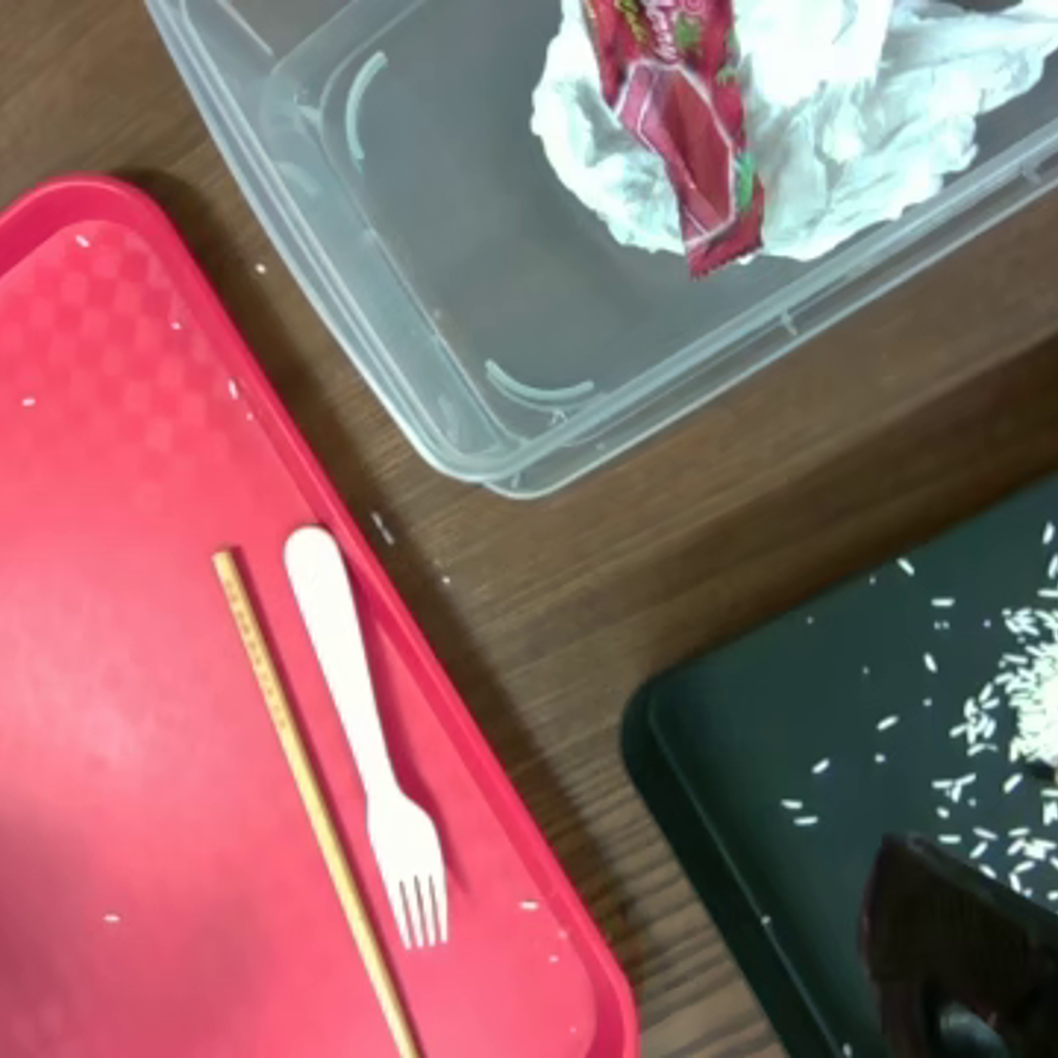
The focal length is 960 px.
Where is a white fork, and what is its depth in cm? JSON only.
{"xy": [401, 833], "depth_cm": 35.7}
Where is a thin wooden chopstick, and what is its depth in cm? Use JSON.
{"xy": [224, 556], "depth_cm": 37.3}
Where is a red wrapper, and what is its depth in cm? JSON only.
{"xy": [683, 74], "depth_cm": 29.2}
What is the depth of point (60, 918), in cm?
40.0
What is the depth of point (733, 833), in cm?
33.7
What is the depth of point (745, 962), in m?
0.330
